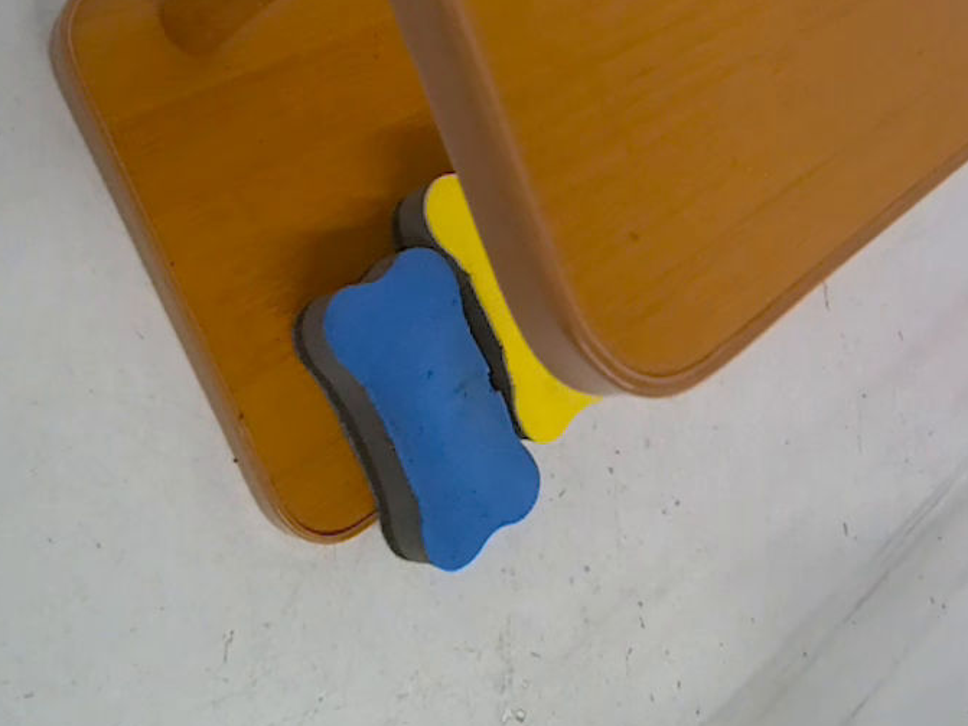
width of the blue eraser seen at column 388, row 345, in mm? approx. 37 millimetres
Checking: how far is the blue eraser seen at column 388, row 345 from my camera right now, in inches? approx. 9.0 inches
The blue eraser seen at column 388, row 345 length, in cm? approx. 6.8 centimetres
